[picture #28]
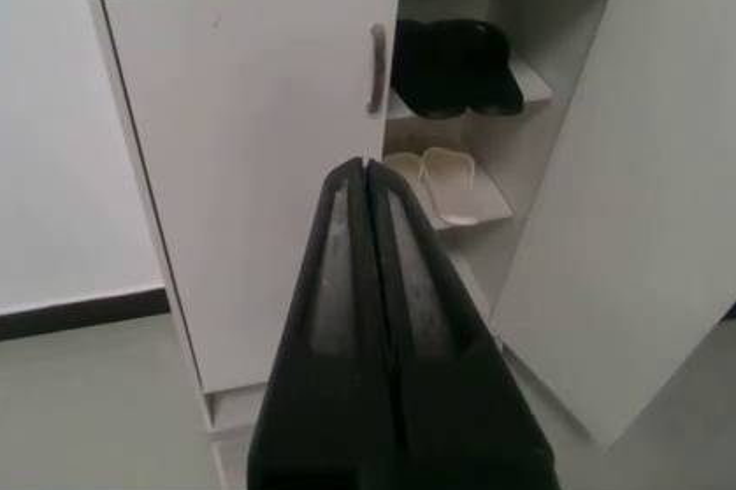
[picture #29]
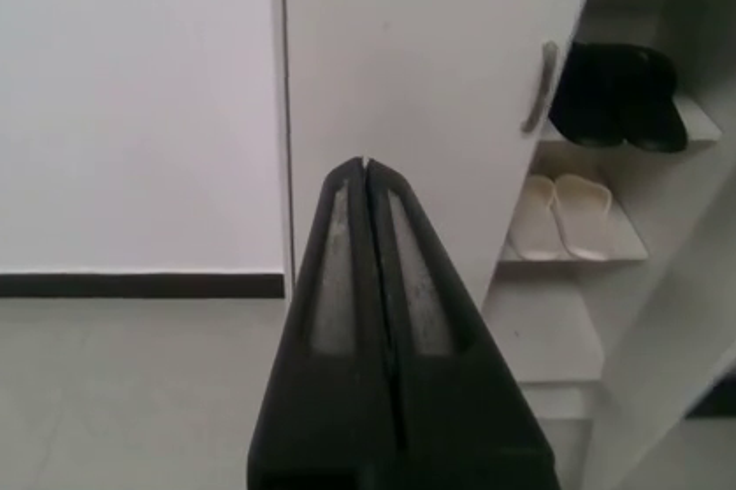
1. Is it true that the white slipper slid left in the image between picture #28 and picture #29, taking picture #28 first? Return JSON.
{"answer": "no"}
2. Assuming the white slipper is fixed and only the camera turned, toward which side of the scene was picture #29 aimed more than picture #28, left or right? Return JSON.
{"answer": "left"}
